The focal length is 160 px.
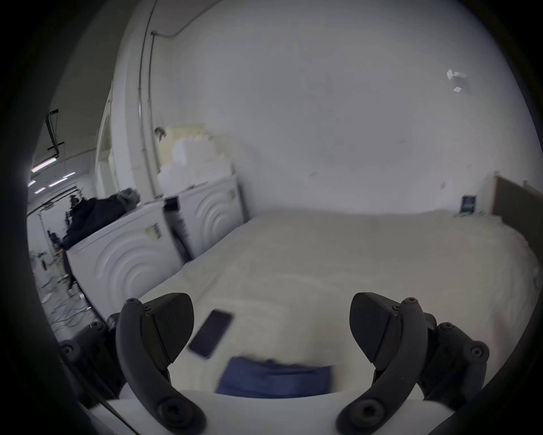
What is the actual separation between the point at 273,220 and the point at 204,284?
0.721 m

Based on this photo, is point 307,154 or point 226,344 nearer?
point 226,344

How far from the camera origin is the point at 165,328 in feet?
0.179

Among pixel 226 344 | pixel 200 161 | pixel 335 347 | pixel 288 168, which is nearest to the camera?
pixel 335 347

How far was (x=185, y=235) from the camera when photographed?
856mm

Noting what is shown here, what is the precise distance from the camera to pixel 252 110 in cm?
108.3

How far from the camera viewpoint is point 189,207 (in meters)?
0.883

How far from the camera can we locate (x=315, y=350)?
0.295m

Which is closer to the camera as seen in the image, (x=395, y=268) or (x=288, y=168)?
(x=395, y=268)

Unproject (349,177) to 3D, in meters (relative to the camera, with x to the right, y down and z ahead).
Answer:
(0.522, -0.272, 0.978)

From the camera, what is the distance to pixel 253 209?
4.607 ft

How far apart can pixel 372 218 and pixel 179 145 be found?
1.388 meters

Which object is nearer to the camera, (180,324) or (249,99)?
(180,324)

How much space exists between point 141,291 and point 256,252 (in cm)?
64.4

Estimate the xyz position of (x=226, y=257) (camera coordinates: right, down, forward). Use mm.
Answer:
(-229, 202, 774)

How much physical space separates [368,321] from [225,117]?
154.5cm

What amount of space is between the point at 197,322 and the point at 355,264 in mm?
610

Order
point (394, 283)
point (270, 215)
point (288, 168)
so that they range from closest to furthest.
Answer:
point (394, 283) < point (288, 168) < point (270, 215)

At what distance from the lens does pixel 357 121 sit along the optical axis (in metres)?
0.821

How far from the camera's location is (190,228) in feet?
2.916

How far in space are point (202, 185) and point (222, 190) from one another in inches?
7.14

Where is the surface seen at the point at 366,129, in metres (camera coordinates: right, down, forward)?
(0.606, -0.569, 0.814)

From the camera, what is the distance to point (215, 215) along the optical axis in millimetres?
1087
